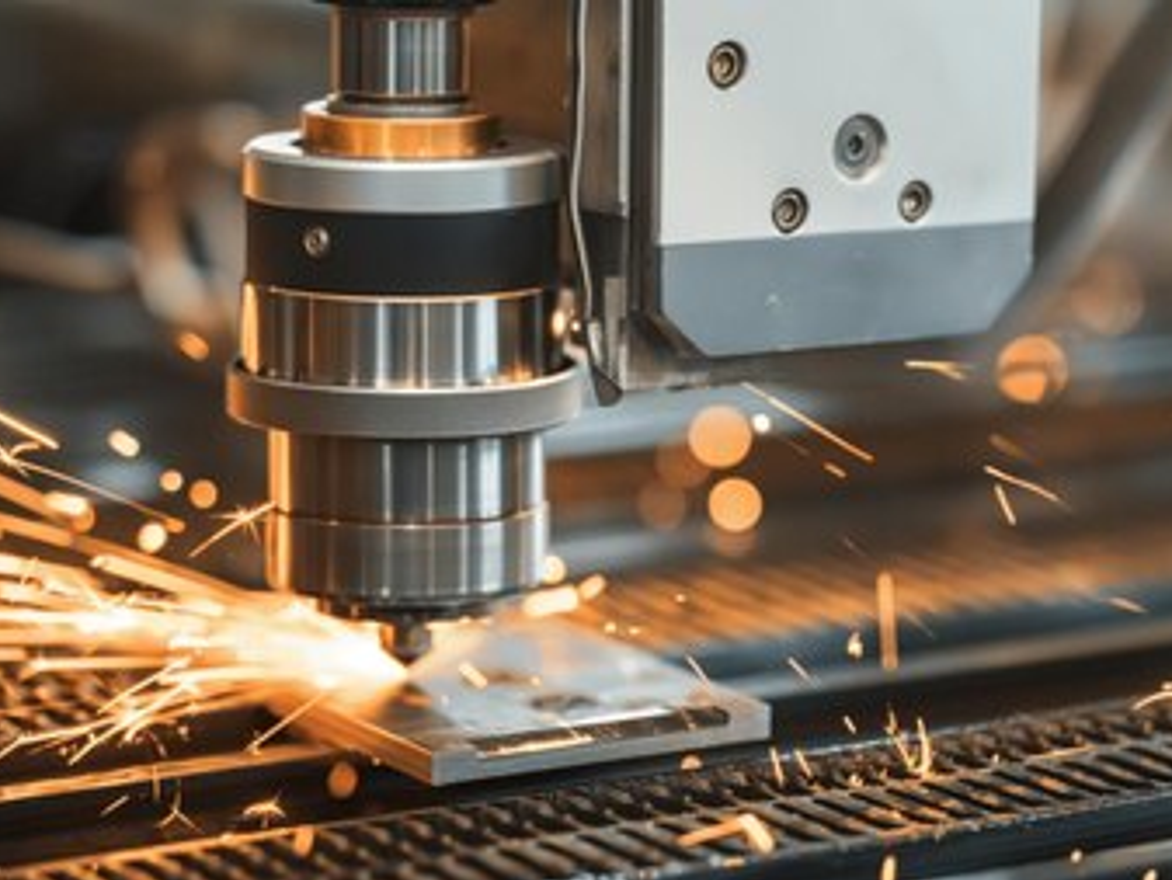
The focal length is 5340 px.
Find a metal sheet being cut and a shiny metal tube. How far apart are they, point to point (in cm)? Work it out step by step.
Metal sheet being cut: at (537, 707), depth ≈ 105.7 cm
Shiny metal tube: at (398, 339), depth ≈ 100.1 cm
Gap in the image plane ≈ 7.5 cm
Depth gap = 105.7 - 100.1 = 5.6 cm
Straight-line distance = √(gap in the image plane² + depth gap²) = √(7.5² + 5.6²) = 9.4 cm
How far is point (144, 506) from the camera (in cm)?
124.3
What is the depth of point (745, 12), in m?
0.990
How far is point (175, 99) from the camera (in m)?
1.458
